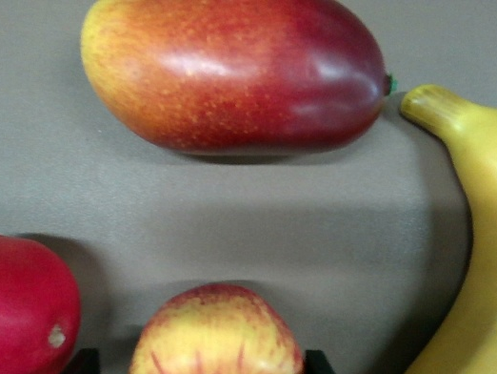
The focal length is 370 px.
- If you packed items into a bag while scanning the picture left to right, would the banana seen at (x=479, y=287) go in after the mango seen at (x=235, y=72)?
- yes
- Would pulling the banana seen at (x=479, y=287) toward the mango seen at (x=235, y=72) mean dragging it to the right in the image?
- no
